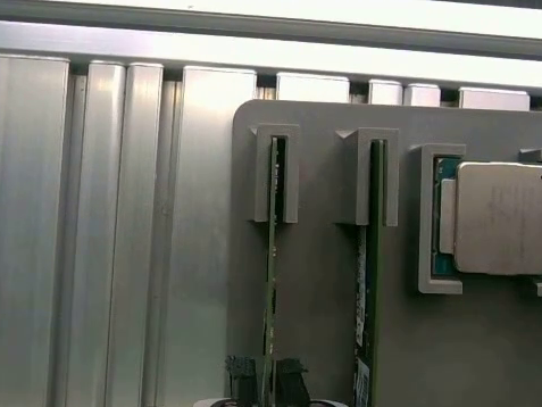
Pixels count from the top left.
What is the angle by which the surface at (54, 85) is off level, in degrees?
0

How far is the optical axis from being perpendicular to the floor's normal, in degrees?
84

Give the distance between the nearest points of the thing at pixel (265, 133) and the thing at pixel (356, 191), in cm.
1.9

